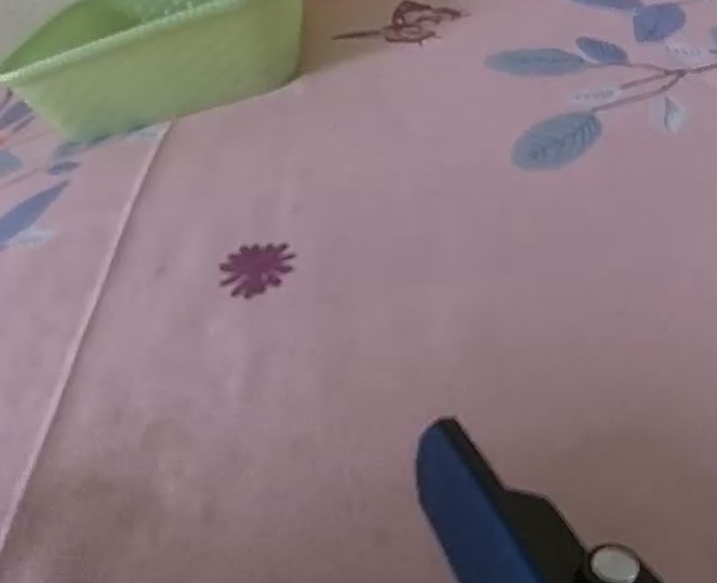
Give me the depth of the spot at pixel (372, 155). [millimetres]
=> 247 millimeters
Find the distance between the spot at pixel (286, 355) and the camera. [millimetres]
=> 182 millimeters
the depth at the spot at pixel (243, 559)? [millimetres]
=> 138 millimeters
